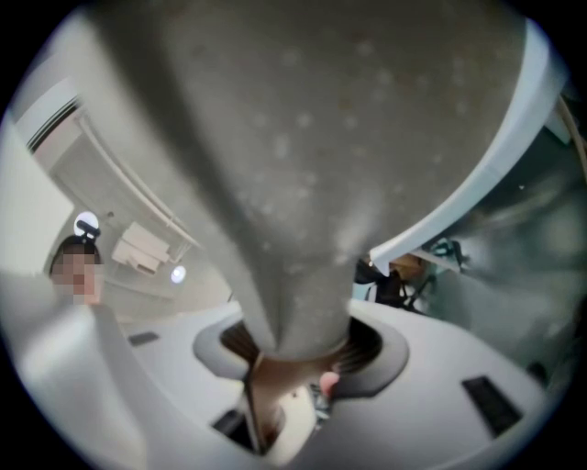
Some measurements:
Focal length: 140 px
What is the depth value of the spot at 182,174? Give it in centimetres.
Approximately 8.7 cm.
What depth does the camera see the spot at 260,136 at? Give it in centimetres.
About 8.8 cm.
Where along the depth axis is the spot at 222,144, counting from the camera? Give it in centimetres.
About 8.8 cm.
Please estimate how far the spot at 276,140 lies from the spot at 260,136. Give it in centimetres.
Around 1.3 cm.
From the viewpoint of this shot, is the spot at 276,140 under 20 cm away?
Yes
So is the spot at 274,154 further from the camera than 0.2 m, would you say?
No
